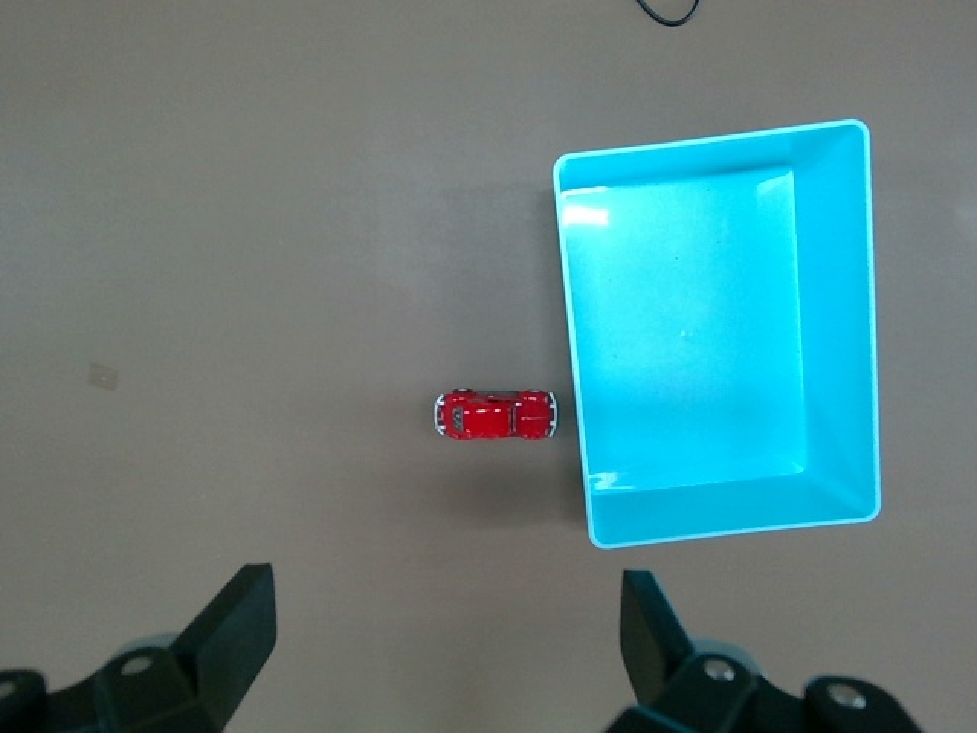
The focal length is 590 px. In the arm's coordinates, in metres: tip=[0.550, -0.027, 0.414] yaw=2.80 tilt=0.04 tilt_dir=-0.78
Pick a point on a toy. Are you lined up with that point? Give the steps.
Toy: at (496, 414)
Spot straight below the gripper: (493, 388)
Error right in the image: about 0.003 m
Error up in the image: about -0.018 m
Image right, in the arm's axes = (cos(yaw), sin(yaw)) = (cos(2.80), sin(2.80)) = (-0.942, 0.335)
Image up, in the arm's axes = (-sin(yaw), cos(yaw)) = (-0.335, -0.942)
Move = error right * image right + error up * image up = 0.003 * (-0.942, 0.335) + (-0.018) * (-0.335, -0.942) = (0.003, 0.018) m
New position = tip + move = (0.550, -0.027) + (0.003, 0.018) = (0.553, -0.009) m
Distance to move = sqrt(0.003^2 + 0.018^2) = 0.018 m
Lined up (within 0.02 m)? 0.018 < 0.02, so yes
